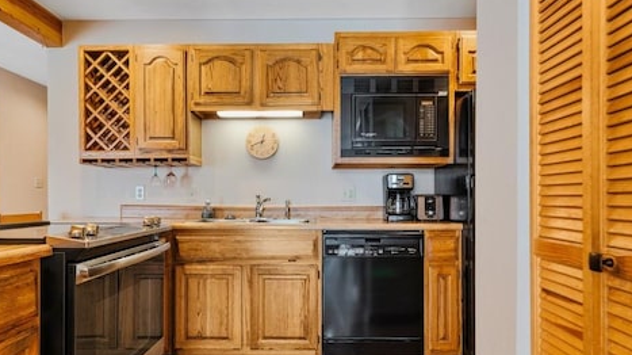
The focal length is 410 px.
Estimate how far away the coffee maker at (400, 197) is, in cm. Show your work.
Edges: (398, 172), (399, 221)
True span: about 35.5 cm
Span in pixels = sqrt((399 - 398)^2 + (221 - 172)^2) = 49 px
Depth = focal length * true span / span in pixels = 410 * 35.5 / 49 = 297.0 cm
